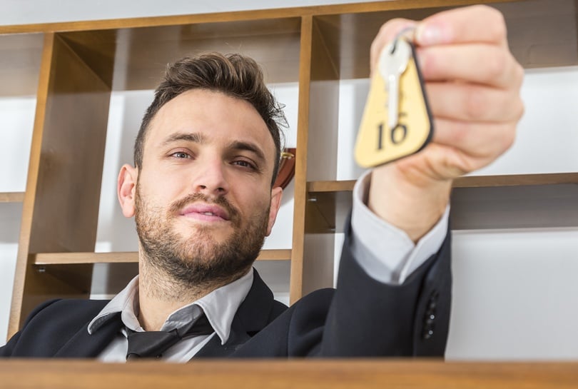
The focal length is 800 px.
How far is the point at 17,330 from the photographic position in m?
2.34

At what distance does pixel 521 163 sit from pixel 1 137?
6.03 feet

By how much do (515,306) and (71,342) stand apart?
1.34 metres

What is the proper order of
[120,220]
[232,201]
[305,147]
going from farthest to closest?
1. [120,220]
2. [305,147]
3. [232,201]

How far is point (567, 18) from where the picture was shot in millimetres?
2303

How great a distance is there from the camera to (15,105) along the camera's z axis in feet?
9.73

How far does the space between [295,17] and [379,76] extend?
5.30 feet

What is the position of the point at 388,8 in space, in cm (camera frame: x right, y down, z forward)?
(29, -54, 233)

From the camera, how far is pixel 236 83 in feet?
6.76

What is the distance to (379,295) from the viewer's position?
3.22ft

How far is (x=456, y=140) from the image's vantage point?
865 mm

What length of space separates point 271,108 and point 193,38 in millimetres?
559

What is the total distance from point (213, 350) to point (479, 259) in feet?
3.69

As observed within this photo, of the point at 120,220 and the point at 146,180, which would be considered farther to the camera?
the point at 120,220

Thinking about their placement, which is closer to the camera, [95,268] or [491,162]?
[491,162]

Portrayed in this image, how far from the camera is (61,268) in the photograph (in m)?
2.46

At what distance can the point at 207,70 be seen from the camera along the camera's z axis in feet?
6.81

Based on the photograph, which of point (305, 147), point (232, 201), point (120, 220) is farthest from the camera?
point (120, 220)

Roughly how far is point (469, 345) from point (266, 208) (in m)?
0.88

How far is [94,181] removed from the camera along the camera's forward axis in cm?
275

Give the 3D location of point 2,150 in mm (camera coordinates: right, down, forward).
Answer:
(-1044, -159, 2914)

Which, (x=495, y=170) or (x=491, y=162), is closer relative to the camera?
(x=491, y=162)

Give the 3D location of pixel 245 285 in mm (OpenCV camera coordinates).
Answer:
(-101, 211, 1846)
